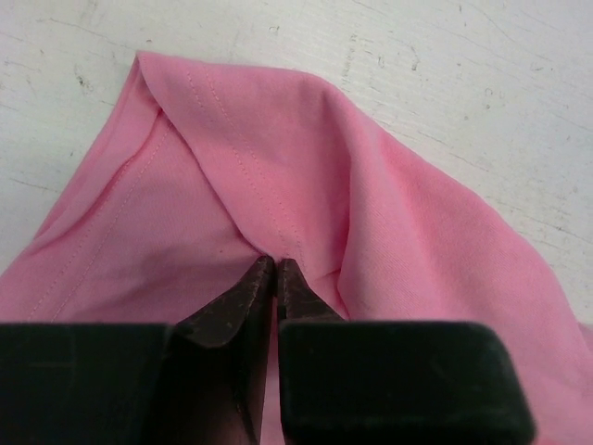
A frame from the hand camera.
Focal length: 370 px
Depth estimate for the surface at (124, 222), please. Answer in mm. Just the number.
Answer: 135
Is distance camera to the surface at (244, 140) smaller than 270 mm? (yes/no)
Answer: Yes.
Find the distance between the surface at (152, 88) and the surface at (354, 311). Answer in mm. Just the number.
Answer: 114
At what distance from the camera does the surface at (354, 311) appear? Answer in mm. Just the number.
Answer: 140
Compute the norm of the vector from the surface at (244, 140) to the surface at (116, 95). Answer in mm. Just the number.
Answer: 55
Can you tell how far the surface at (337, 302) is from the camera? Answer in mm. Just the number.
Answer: 149
